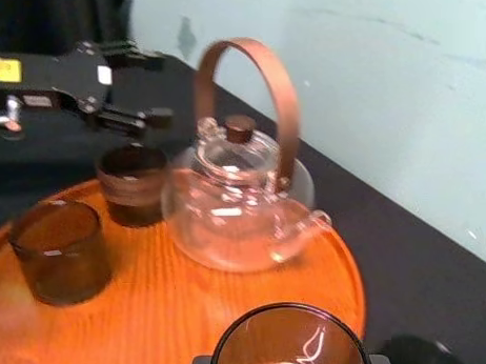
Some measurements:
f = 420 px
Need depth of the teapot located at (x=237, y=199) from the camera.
Maybe 34.2cm.
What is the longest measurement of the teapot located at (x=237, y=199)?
About 18.9cm, I think.
